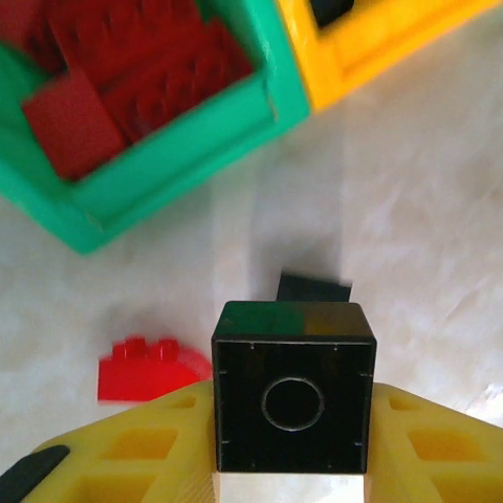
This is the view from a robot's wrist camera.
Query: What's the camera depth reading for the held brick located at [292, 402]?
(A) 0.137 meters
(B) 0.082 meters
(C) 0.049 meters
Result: (B) 0.082 meters
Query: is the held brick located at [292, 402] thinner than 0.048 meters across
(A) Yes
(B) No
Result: (A) Yes
